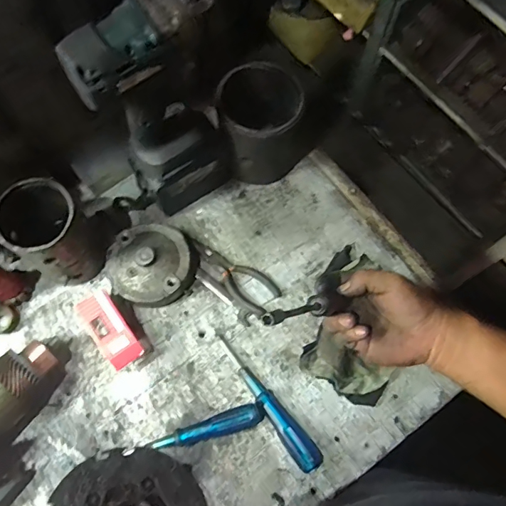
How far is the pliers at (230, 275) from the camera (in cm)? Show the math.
Opposite edges: (190, 239), (269, 310)
True size parallel to the image plane ≈ 14.1 cm
Size in pixels = √((269 − 190)² + (310 − 239)²) = 106 px
Focal length ≈ 460 px
Depth = focal length × true size ÷ size in pixels = 460 × 14.1 ÷ 106 = 61.2 cm
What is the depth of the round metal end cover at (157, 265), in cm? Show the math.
Opposite edges: (105, 264), (199, 264)
True size parallel to the image plane ≈ 12.4 cm
Size in pixels = 199 − 105 = 94 px
Depth = focal length × true size ÷ size in pixels = 460 × 12.4 ÷ 94 = 60.7 cm
